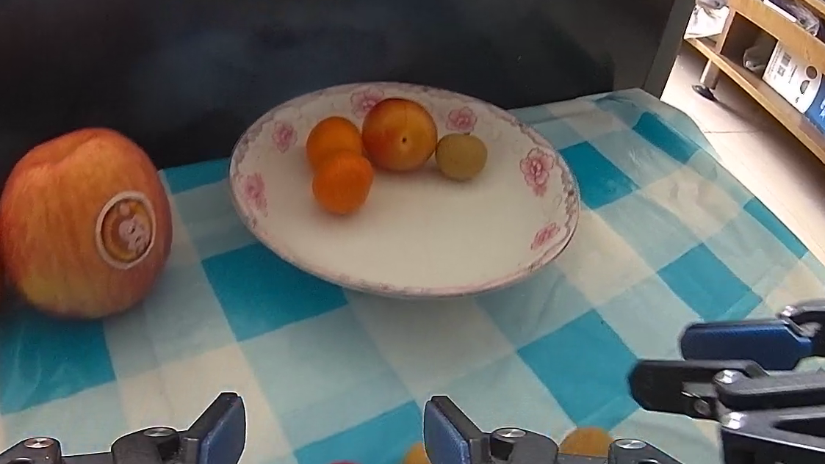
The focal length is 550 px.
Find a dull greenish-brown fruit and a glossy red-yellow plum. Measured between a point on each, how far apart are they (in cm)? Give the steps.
Dull greenish-brown fruit: at (461, 156), depth ≈ 29.9 cm
Glossy red-yellow plum: at (400, 134), depth ≈ 29.3 cm
Difference across the image ≈ 3.7 cm
Depth difference = 29.9 - 29.3 = 0.6 cm
Distance = √(difference across the image² + depth difference²) = √(3.7² + 0.6²) = 3.7 cm
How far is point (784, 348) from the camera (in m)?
0.140
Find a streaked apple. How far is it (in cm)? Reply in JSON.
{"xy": [83, 222], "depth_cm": 18.8}
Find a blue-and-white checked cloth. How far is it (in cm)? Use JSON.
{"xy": [267, 314], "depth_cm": 24.9}
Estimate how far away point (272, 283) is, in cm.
26.1
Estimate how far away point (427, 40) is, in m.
0.322
